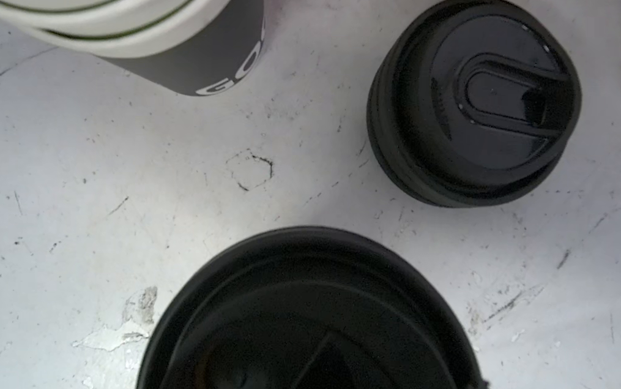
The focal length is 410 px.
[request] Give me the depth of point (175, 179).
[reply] around 21.8 centimetres
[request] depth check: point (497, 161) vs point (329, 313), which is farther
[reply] point (497, 161)
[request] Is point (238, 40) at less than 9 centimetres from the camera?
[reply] no
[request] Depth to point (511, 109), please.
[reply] around 17.8 centimetres
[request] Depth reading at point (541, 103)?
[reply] around 17.8 centimetres
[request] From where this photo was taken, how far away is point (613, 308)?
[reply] around 21.4 centimetres
